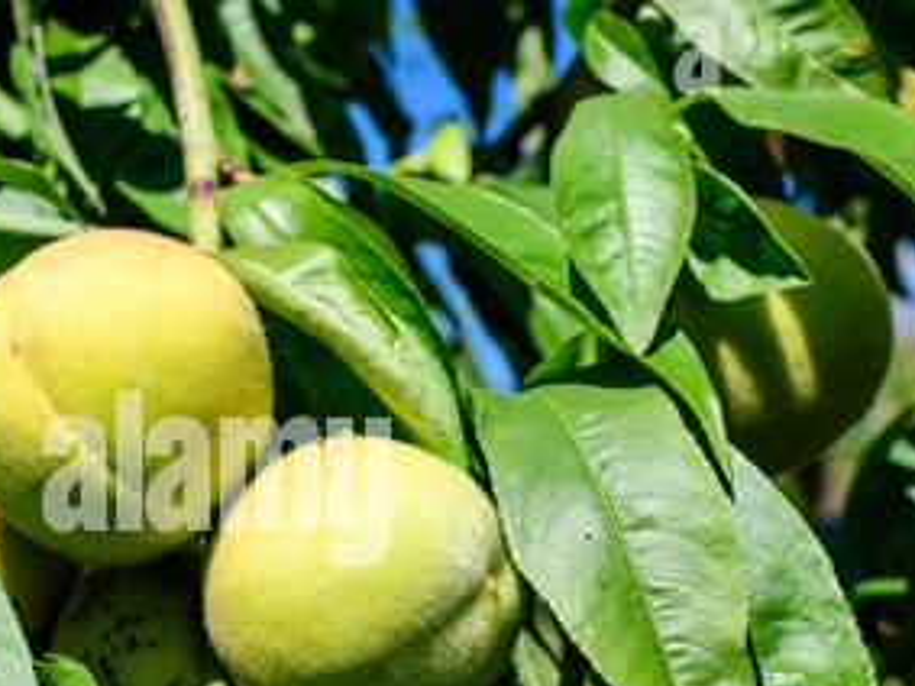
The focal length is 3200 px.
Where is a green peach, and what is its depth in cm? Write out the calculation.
Position in the image: (85, 380)
Opposite edges: (17, 525), (195, 250)
Size in the image = sqrt((195 - 17)**2 + (525 - 250)**2) = 328 px
Real size ~ 6.2 cm
Depth = focal length * real size / size in the image = 3200 * 6.2 / 328 = 60.5 cm
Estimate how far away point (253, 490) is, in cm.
61.5
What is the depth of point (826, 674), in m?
0.587
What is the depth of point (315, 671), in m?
0.596
